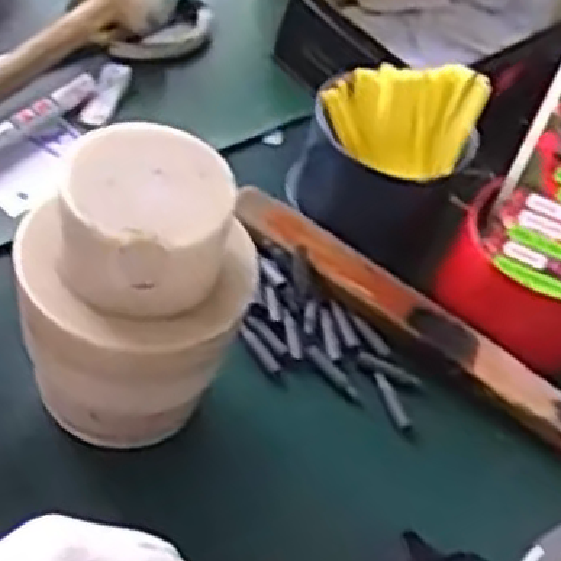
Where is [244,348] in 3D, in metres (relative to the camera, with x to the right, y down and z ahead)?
(-0.021, 0.039, 0.584)

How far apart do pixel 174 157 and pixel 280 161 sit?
0.857 ft

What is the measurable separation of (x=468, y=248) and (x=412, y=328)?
5.8cm

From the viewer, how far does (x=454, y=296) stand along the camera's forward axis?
0.628 metres

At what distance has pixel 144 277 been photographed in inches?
17.32

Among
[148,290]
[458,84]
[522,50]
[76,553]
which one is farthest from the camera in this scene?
[522,50]

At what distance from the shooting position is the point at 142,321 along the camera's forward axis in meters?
0.459

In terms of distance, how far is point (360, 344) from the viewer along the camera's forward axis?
61.0cm

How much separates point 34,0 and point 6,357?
1.233 feet

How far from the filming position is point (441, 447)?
580mm

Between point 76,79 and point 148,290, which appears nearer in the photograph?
point 148,290

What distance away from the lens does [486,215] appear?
63.1 cm

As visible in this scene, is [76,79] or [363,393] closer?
[363,393]

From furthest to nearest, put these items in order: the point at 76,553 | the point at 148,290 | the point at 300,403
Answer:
the point at 300,403
the point at 148,290
the point at 76,553

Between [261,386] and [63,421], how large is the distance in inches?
4.76

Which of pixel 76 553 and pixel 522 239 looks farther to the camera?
pixel 522 239

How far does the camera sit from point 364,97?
662 mm

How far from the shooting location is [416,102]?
0.662 meters

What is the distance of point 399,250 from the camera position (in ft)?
2.211

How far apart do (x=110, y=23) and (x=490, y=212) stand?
0.305 meters

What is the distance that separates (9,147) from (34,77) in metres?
0.062

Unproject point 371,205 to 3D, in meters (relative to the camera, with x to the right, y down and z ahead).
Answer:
(0.057, -0.047, 0.659)

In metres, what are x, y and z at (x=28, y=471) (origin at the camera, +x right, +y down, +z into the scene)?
(-0.137, 0.104, 0.536)
